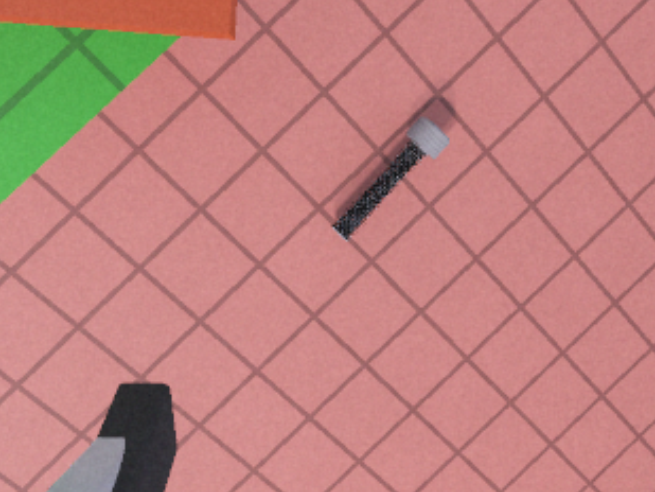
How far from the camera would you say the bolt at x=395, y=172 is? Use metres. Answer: Approximately 0.228m
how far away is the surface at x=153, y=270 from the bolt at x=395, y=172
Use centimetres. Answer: Approximately 6.1cm
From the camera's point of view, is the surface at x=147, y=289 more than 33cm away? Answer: No
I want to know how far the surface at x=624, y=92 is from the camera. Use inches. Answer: Approximately 9.5in
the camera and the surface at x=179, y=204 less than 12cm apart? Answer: No
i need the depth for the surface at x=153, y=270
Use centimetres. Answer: Approximately 22.9cm
